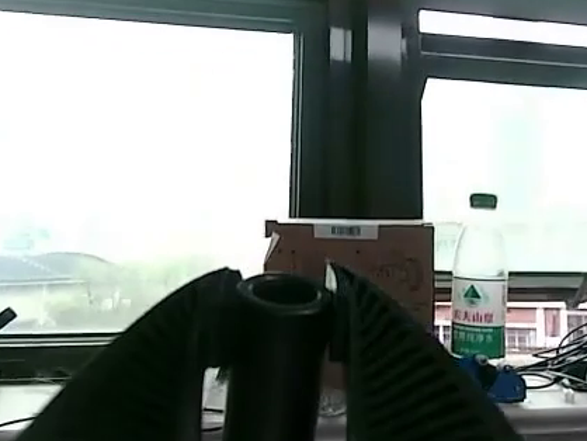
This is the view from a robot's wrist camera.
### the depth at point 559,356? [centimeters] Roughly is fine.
73 cm

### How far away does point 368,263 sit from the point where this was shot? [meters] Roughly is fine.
0.65 m

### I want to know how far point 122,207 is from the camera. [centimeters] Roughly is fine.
92 cm

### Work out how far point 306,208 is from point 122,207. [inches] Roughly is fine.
10 in

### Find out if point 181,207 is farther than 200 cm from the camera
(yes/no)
No

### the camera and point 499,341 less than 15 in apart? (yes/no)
No

